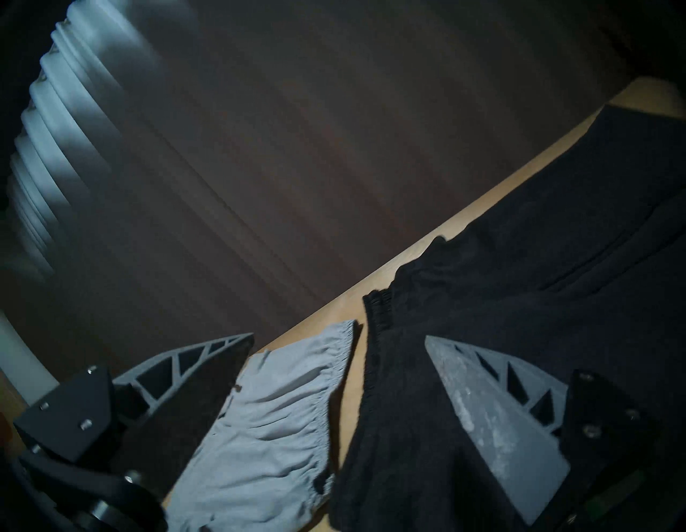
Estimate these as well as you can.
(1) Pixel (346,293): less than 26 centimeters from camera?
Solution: nope
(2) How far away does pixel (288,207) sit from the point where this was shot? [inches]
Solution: 41 inches
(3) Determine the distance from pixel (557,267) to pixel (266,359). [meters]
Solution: 0.56 meters
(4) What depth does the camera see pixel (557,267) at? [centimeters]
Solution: 19 centimeters
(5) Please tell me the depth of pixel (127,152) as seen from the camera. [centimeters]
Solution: 103 centimeters
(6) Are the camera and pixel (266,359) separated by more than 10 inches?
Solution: yep
